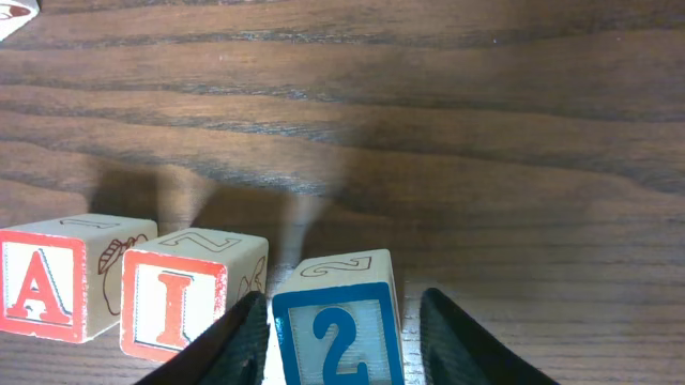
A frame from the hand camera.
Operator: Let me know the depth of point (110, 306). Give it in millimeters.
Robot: 102 millimetres
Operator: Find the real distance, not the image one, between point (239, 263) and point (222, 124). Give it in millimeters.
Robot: 49 millimetres
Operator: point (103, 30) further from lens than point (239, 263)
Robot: yes
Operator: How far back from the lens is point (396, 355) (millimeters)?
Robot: 80 millimetres
